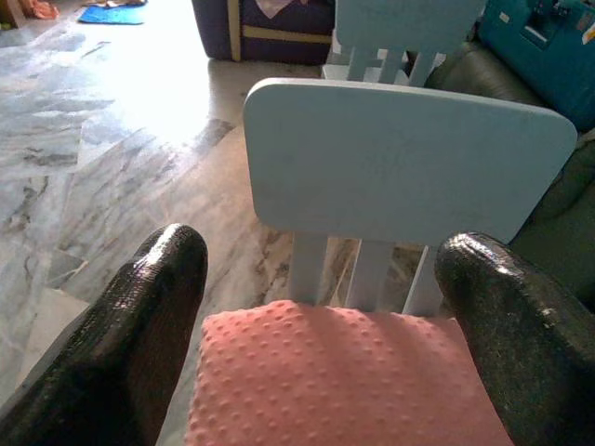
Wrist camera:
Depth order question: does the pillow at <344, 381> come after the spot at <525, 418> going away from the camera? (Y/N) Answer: Y
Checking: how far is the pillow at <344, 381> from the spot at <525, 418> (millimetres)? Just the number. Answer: 411
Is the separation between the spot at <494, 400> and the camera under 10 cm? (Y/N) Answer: Y
